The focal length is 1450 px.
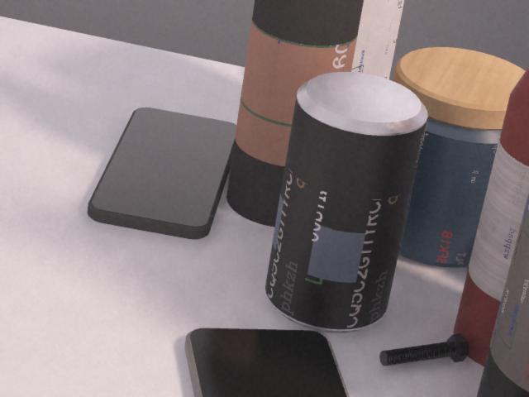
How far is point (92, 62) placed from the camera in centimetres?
101.0

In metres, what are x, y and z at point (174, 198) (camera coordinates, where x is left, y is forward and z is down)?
(0.052, 0.837, 0.000)

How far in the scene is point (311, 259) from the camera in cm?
73.0

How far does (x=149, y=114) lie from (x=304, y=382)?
0.290m

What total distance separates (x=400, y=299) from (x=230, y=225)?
0.367 ft

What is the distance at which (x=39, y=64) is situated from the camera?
995 millimetres

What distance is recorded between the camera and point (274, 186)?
0.829m

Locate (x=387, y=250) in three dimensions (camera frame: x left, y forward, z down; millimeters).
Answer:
(-62, 734, 26)

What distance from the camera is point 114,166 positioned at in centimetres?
86.2

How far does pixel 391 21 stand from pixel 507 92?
132 mm

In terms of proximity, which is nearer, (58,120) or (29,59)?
(58,120)

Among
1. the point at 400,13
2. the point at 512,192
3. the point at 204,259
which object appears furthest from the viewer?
the point at 400,13

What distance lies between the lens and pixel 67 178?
2.816ft

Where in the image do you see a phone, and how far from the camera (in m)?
(165, 174), 0.862 m

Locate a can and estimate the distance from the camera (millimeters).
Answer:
(344, 200), 710 millimeters

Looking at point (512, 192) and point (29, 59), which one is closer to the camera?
point (512, 192)

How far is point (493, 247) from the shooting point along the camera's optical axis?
720 mm

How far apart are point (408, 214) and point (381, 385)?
0.425ft

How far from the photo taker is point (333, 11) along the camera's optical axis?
30.72 inches
